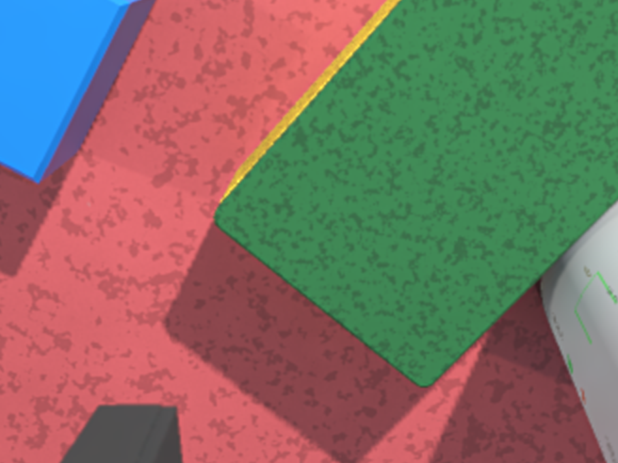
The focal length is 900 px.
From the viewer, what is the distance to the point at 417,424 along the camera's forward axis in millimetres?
255

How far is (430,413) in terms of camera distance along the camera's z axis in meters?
0.253

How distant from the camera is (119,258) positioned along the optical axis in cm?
24.4

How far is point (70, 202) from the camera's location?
23.9 centimetres

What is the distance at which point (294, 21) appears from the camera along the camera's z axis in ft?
0.719

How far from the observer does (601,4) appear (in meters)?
0.179

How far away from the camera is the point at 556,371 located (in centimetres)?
24.7

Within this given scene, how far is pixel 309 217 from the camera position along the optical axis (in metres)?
0.199

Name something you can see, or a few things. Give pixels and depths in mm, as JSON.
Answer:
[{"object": "block", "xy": [2, 34], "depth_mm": 195}, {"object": "sponge", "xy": [471, 132], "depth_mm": 190}]
